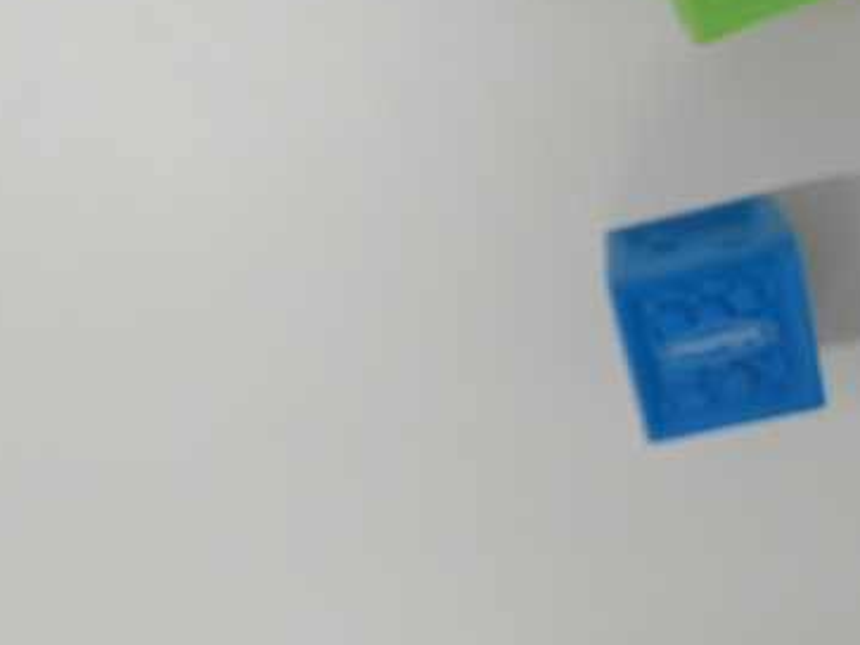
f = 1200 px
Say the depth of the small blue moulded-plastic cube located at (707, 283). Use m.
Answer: 0.336 m.
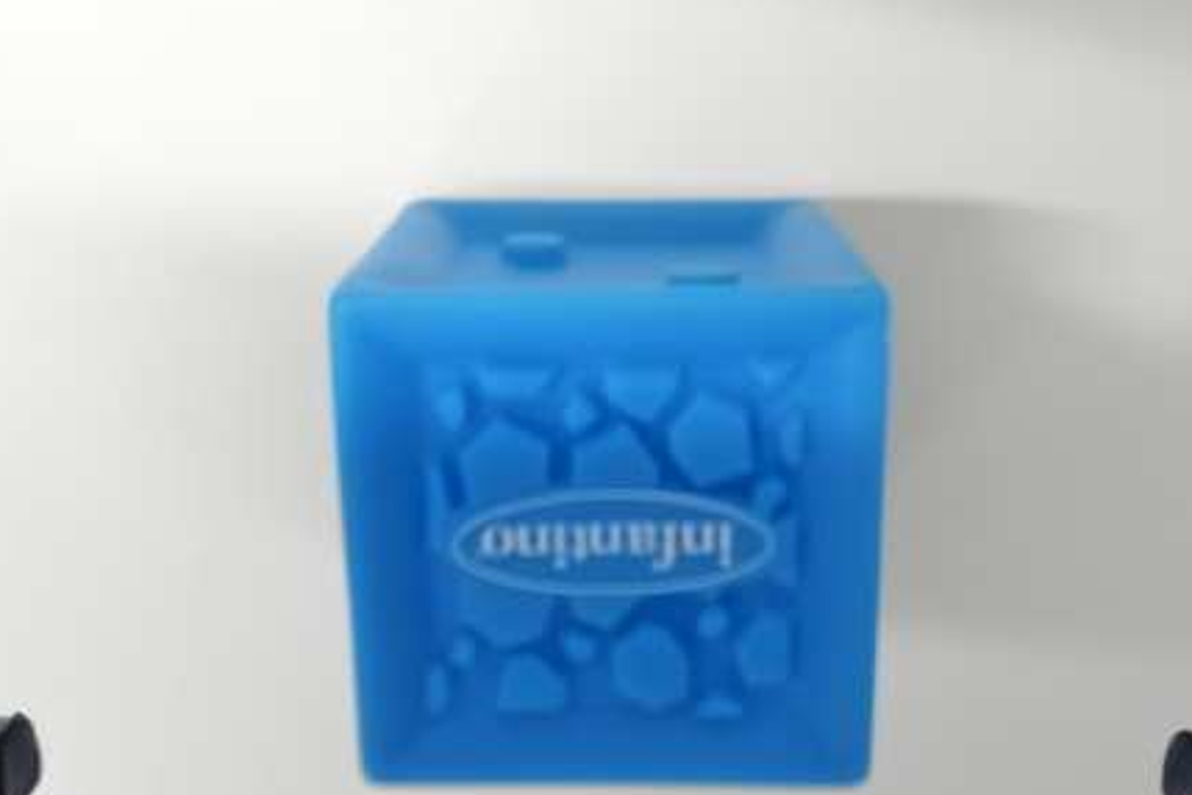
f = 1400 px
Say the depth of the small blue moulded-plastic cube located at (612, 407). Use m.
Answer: 0.137 m.
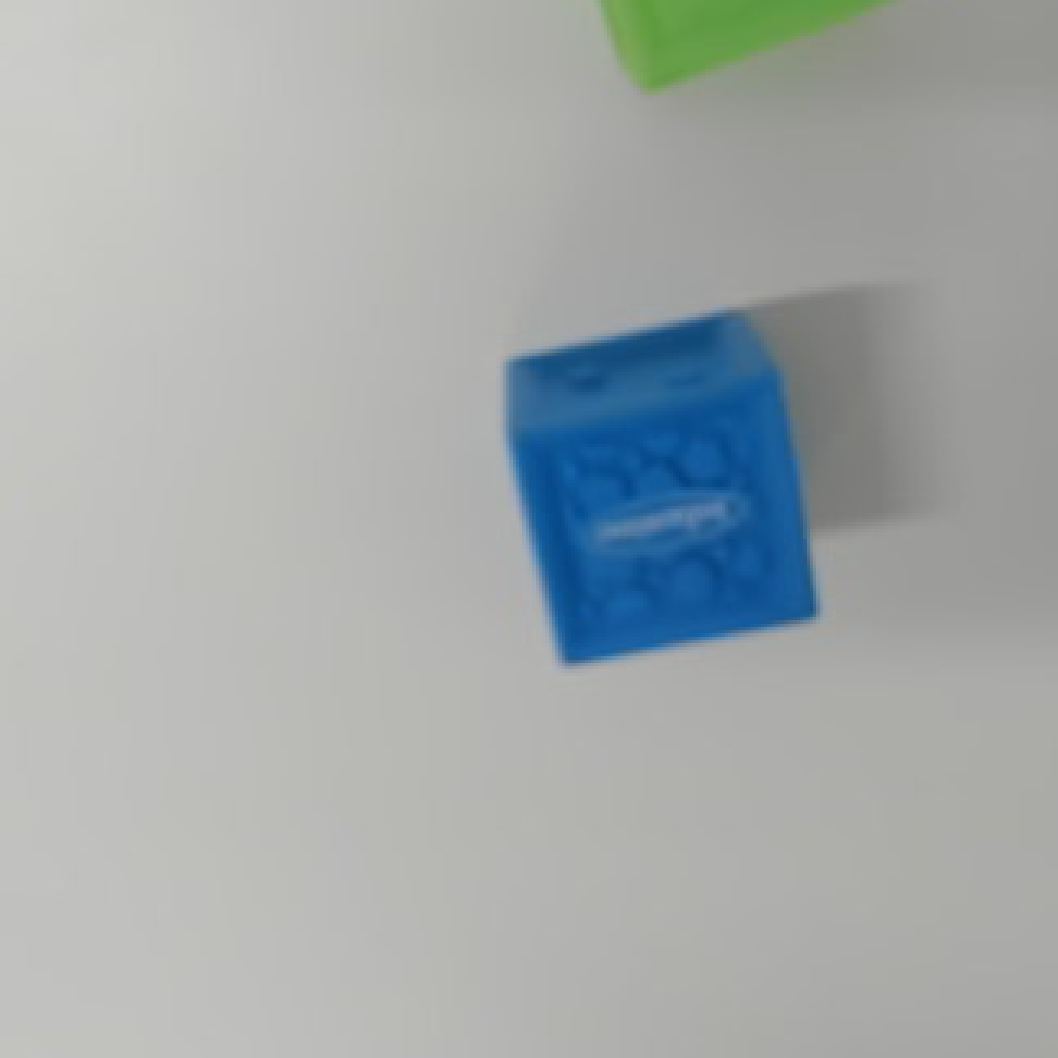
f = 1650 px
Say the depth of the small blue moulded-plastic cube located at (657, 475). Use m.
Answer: 0.323 m.
